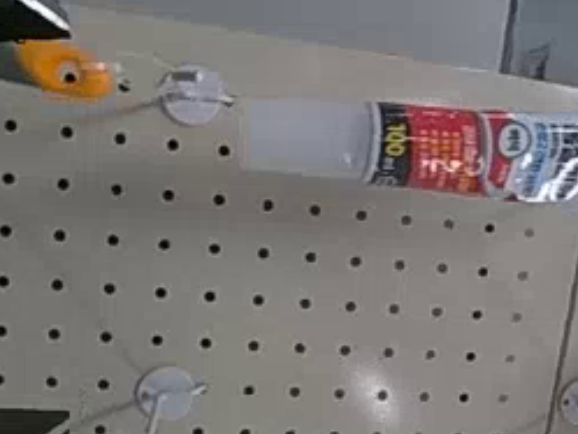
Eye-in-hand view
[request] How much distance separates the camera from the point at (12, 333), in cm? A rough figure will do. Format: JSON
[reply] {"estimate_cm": 29}
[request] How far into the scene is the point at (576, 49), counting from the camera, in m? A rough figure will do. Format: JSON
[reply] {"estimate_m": 0.39}
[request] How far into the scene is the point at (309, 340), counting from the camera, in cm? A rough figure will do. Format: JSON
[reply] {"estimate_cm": 31}
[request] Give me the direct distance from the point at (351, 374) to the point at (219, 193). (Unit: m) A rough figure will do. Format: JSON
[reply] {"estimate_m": 0.14}
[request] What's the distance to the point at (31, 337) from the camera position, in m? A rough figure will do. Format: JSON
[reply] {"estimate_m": 0.29}
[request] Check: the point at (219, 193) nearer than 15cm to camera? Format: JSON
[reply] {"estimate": false}
